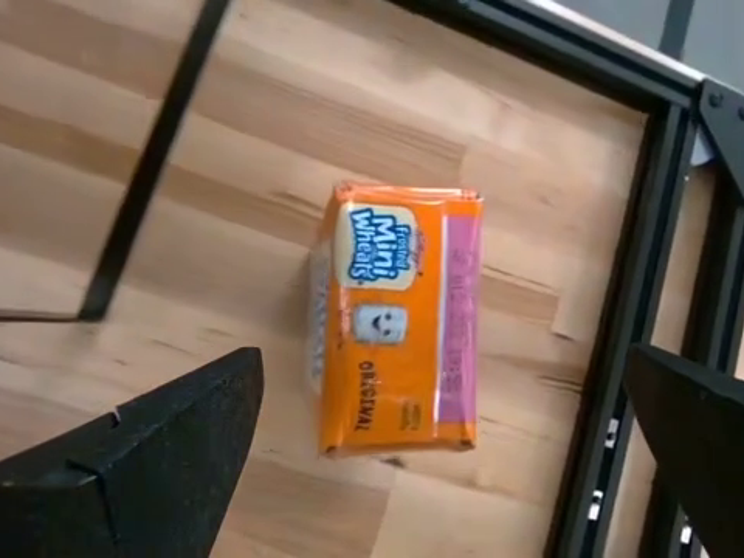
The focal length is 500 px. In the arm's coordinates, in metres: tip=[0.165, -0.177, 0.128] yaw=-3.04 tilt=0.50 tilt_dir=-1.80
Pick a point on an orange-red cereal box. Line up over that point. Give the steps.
Orange-red cereal box: at (396, 261)
Spot straight below the gripper: (428, 359)
Error right in the picture ≈ -0.008 m
Error up in the picture ≈ 0.026 m
Picture right, in the arm's axes = (cos(yaw), sin(yaw)) = (cos(-3.04), sin(-3.04)) = (-0.995, -0.101)
Picture up, in the arm's axes = (-sin(yaw), cos(yaw)) = (0.101, -0.995)
Move = error right × picture right + error up × picture up = -0.008 × (-0.995, -0.101) + 0.026 × (0.101, -0.995) = (0.011, -0.025) m
Goal = tip + move = (0.165, -0.177) + (0.011, -0.025) = (0.176, -0.202) m
Distance to move = √(0.011² + (-0.025)²) = 0.027 m
Lined up before moving (within 0.02 m)? 0.027 ≥ 0.02, so no
